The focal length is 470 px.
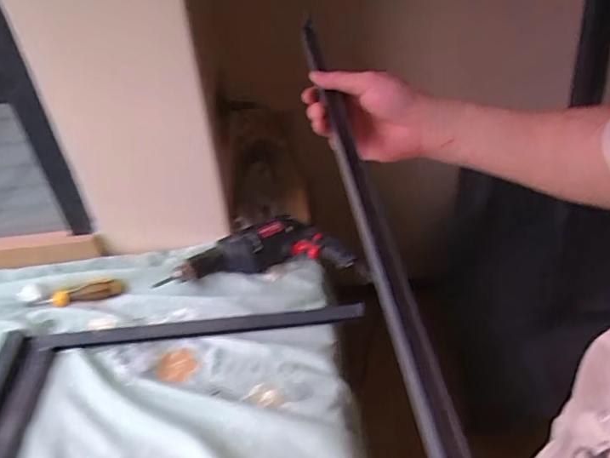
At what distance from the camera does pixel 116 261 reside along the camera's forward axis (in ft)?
2.916

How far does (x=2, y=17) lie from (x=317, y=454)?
0.713 metres

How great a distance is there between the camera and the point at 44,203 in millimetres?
847

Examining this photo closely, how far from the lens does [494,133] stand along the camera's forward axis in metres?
0.456

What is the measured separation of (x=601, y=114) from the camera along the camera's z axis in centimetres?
42.7

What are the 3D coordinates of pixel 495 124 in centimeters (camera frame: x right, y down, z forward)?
(18.3, -10.0, 45.4)

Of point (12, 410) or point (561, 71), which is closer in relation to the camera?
point (12, 410)

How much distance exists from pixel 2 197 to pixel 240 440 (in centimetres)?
60.0

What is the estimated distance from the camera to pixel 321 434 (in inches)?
24.72

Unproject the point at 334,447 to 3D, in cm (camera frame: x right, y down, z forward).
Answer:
(3.9, 28.5, 62.0)

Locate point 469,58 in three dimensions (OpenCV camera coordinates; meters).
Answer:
(0.421, -0.437, 1.213)

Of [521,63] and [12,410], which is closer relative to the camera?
[12,410]

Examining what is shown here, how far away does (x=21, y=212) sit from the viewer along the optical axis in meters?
0.858

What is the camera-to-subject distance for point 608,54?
4.011ft

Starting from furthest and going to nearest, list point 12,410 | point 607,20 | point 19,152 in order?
1. point 607,20
2. point 19,152
3. point 12,410

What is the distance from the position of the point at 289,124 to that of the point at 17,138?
0.677 metres

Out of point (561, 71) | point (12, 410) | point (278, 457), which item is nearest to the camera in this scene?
point (278, 457)

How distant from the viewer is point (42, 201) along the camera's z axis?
844 millimetres

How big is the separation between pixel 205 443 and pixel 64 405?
216 millimetres

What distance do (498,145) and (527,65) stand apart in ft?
3.231

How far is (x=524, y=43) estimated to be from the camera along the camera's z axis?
1.228m

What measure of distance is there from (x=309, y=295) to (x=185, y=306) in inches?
8.28
